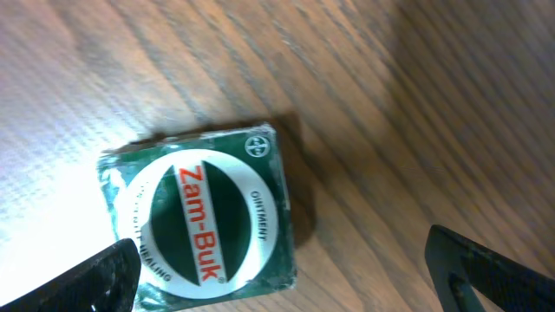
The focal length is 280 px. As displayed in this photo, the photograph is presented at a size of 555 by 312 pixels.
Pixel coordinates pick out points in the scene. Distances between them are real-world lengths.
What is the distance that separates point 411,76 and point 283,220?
0.276 feet

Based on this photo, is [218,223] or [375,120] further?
[375,120]

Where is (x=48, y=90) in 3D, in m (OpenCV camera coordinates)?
(-0.094, -0.027, 0.116)

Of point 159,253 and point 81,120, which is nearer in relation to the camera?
point 159,253

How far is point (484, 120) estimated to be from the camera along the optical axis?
0.418ft

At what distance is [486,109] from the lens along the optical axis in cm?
12.7

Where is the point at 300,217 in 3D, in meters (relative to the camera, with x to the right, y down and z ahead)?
(0.012, 0.029, 0.129)

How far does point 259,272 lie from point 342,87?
3.25 inches

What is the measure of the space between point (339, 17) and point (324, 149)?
56mm

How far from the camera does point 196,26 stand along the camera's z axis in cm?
11.5

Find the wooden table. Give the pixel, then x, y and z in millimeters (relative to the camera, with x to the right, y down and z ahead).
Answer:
(416, 104), at (63, -22, 125)

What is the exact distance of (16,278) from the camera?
126 mm

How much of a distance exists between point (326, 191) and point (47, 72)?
5.07 inches

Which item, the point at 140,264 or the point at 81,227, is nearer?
the point at 140,264

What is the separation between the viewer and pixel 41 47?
0.114 metres

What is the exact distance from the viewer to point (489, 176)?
131 millimetres

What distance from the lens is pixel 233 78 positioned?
11.9 centimetres

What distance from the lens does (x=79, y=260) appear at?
127mm
